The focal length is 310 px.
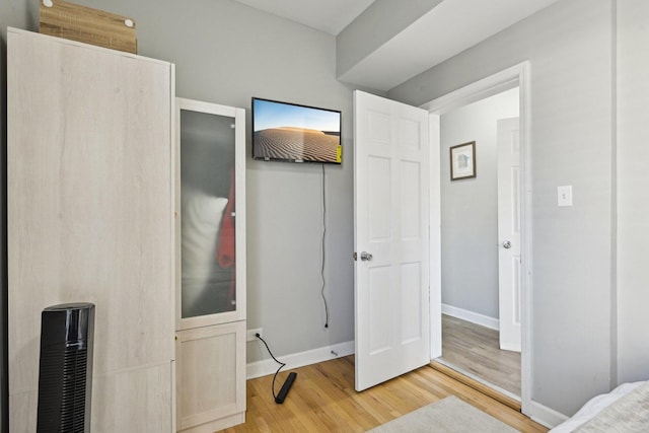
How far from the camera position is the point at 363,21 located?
2.41 meters

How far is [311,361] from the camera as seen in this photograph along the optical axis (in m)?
2.62

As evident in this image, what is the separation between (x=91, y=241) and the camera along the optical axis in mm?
1320

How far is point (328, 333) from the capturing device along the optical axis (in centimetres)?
272

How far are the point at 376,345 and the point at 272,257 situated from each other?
1036mm

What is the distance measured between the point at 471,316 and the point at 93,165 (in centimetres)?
381

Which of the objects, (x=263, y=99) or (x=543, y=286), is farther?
(x=263, y=99)

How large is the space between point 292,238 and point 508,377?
1.99 m

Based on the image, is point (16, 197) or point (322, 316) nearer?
point (16, 197)

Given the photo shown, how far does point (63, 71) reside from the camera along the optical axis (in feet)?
4.17

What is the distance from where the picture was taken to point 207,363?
1.78m

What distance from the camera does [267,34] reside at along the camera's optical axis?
2434 millimetres

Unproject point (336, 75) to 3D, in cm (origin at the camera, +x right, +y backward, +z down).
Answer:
(11, -278, -127)

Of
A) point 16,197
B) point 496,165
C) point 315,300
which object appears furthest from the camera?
point 496,165

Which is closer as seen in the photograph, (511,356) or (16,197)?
(16,197)

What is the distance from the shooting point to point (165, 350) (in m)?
1.46

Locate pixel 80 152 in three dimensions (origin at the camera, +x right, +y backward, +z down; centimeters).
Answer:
(-103, -130, -27)

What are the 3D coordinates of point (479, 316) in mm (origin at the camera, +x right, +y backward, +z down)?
(1765, -3510, 1146)

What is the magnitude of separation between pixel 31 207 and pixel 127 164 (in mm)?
376

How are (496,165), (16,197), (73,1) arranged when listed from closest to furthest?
(16,197) < (73,1) < (496,165)

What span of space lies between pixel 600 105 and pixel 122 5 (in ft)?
9.32

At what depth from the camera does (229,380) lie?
6.03ft

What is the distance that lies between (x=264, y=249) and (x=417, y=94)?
190 centimetres
